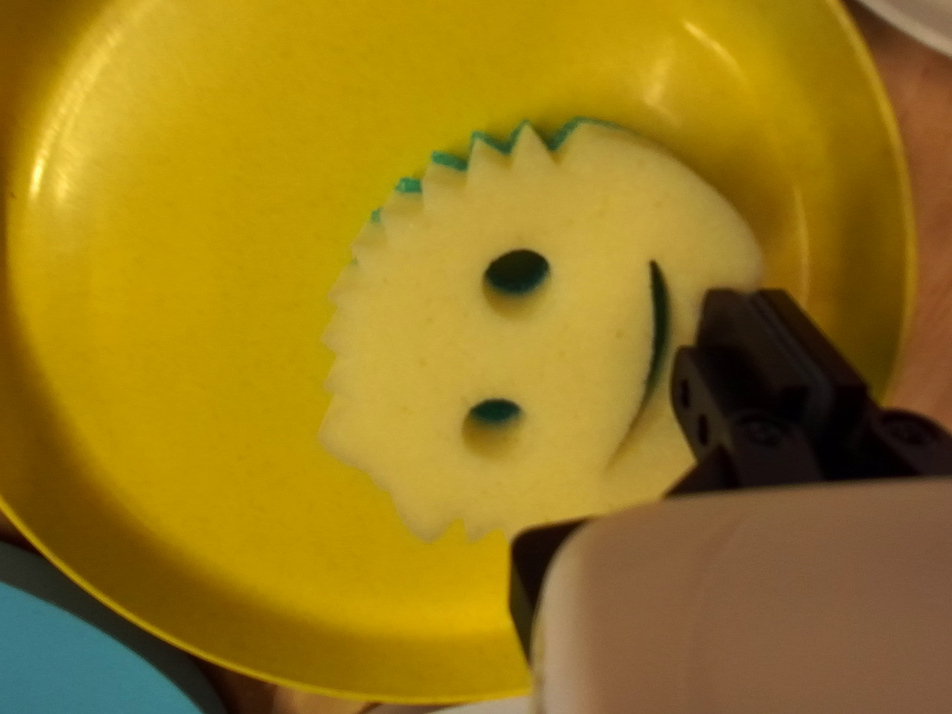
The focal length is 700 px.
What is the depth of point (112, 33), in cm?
16.1
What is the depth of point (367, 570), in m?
0.241
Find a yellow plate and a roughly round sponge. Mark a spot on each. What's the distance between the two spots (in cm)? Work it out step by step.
Yellow plate: at (160, 145), depth ≈ 17.3 cm
Roughly round sponge: at (574, 231), depth ≈ 15.2 cm
Gap across the image ≈ 10.2 cm
Depth gap = 17.3 − 15.2 = 2.1 cm
Total distance = √(gap across the image² + depth gap²) = √(10.2² + 2.1²) = 10.4 cm
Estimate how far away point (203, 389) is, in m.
0.206
